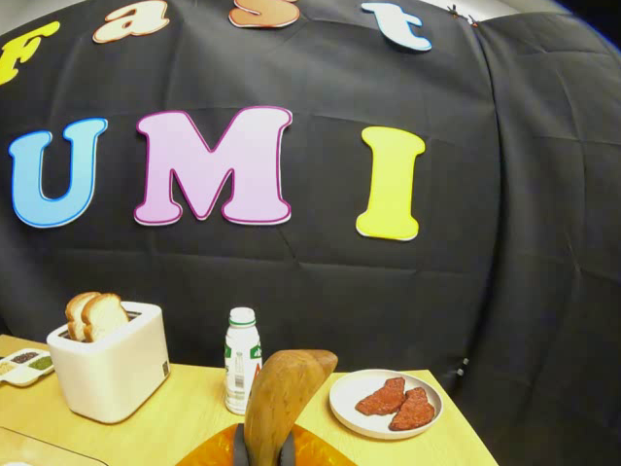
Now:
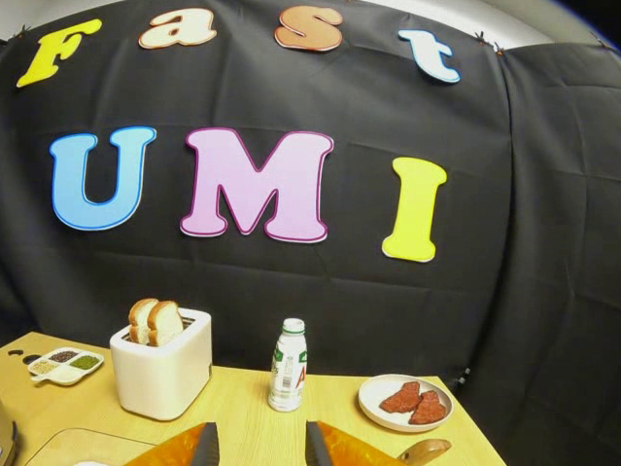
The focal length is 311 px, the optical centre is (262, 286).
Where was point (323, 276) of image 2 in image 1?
[291, 261]
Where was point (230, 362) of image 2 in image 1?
[192, 359]
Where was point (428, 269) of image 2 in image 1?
[411, 249]
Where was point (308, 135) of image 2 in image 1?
[264, 110]
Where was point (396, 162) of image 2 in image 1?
[366, 133]
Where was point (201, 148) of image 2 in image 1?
[152, 133]
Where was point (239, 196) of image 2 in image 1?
[192, 179]
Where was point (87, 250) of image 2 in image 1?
[49, 248]
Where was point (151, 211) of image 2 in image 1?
[106, 203]
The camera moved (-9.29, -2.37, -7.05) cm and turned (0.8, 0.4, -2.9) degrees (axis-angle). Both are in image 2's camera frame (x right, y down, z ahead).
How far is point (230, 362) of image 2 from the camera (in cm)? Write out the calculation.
In image 1: (192, 359)
Lens distortion: too large to triangulate
Estimated depth ~ 83.3 cm
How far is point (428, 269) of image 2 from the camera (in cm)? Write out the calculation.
In image 1: (411, 249)
Lens distortion: too large to triangulate
Estimated depth ~ 79.7 cm
